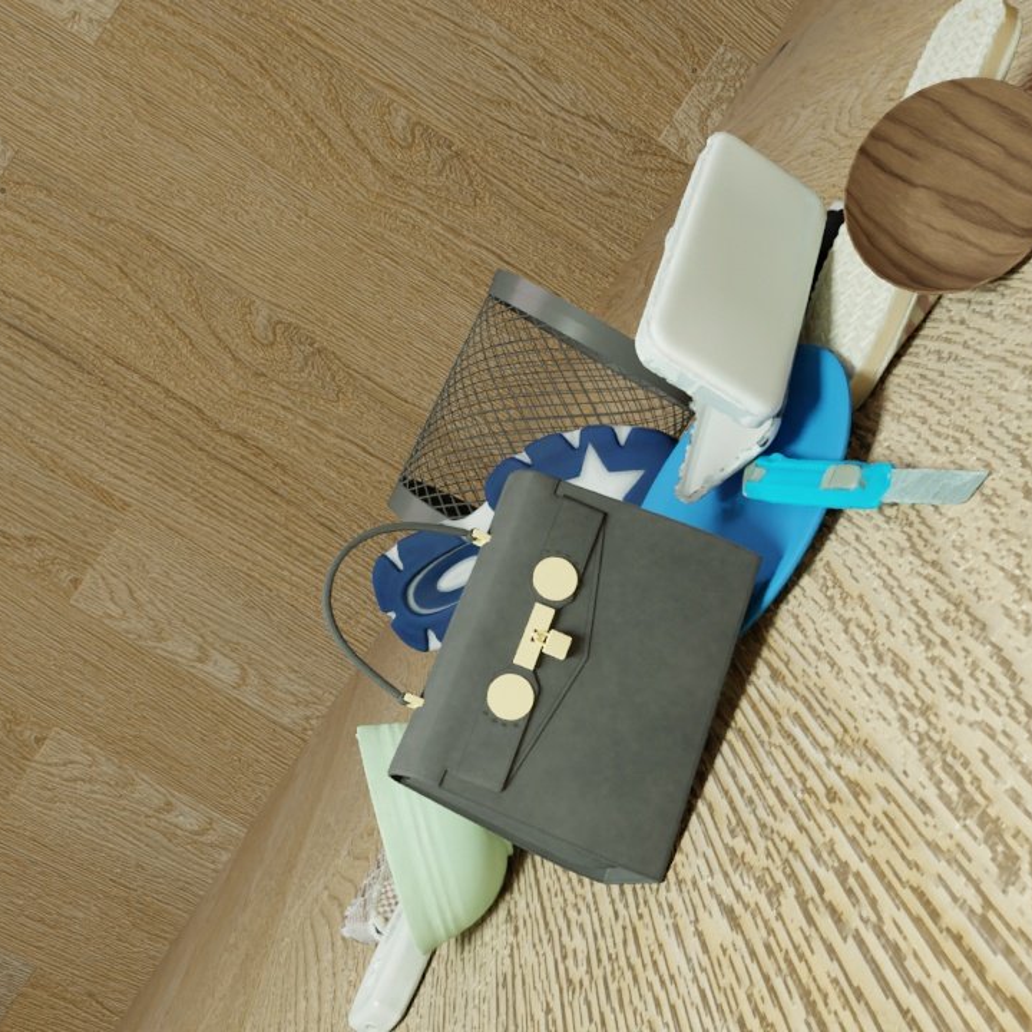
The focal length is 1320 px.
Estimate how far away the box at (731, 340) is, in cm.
79.4
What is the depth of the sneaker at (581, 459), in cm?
98.8
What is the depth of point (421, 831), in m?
0.815
